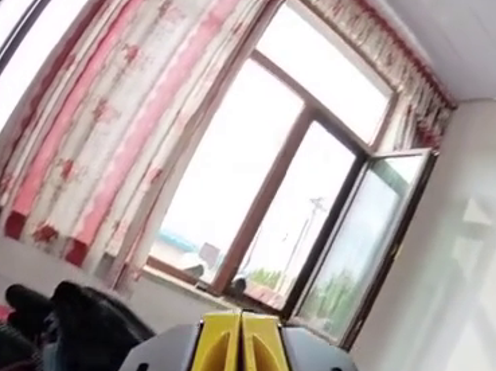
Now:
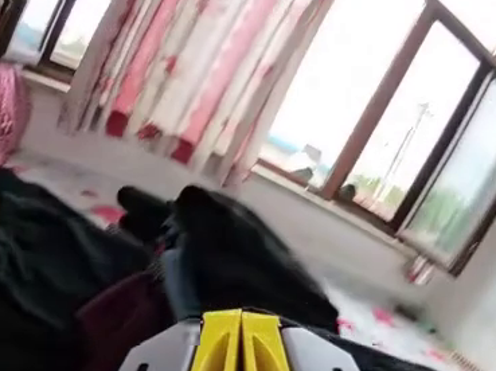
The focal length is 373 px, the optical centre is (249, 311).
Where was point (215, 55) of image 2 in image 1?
[109, 160]
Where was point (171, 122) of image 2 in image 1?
[66, 225]
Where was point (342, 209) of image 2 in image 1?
[232, 302]
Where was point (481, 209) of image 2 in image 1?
[363, 289]
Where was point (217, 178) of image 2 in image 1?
[108, 278]
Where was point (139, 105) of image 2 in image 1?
[36, 207]
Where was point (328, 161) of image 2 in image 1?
[220, 258]
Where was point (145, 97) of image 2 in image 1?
[43, 199]
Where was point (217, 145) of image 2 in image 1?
[109, 247]
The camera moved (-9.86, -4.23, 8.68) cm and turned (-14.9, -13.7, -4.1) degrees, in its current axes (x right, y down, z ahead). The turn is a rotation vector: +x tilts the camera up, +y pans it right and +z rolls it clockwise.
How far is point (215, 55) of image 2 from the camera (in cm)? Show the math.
Same point in image 1: (109, 160)
Lens distortion: too large to triangulate
Depth by eye ≈ 182.6 cm
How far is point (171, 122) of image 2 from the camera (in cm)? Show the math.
Same point in image 1: (66, 225)
Lens distortion: too large to triangulate
Depth by eye ≈ 196.3 cm
